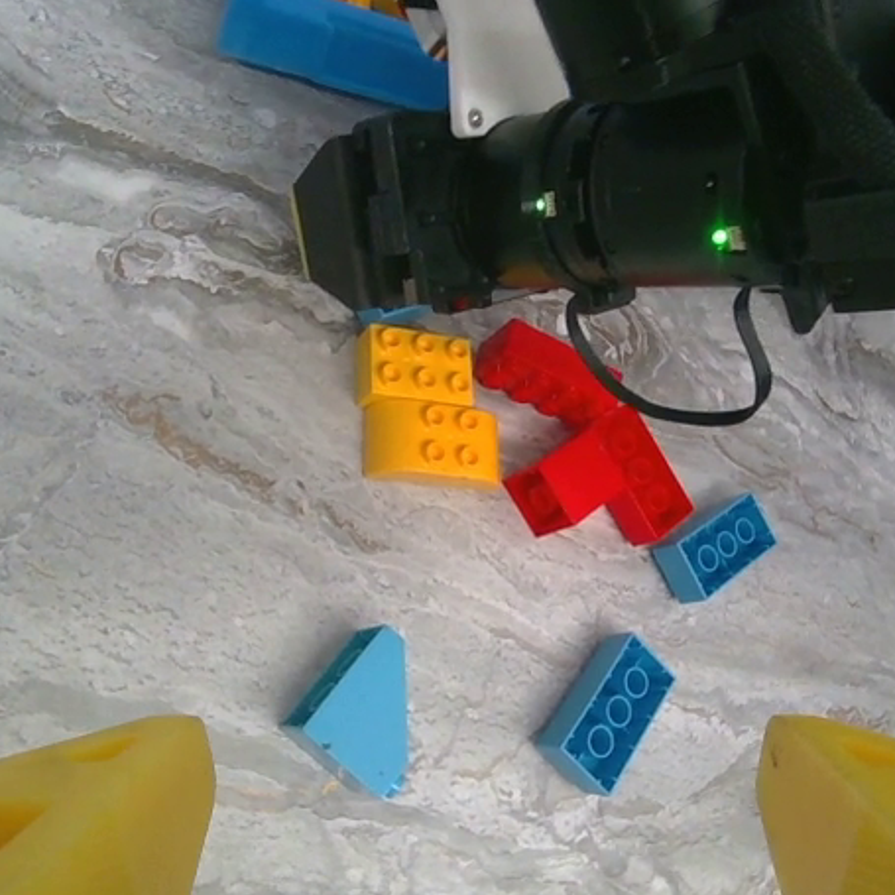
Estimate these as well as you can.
Along the direction of approach, how far does the studded blue brick lie ahead of the tips (mm)? Format: JSON
Answer: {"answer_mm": 263}
Forward distance along the approach axis, fingertips to the light blue wedge (mm)? Format: JSON
Answer: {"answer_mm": 138}
left shift needed to align gripper with the light blue wedge? Format: JSON
Answer: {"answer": true}
Compared with the jaws, is the studded blue brick on the left or the right? Format: JSON
Answer: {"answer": "right"}
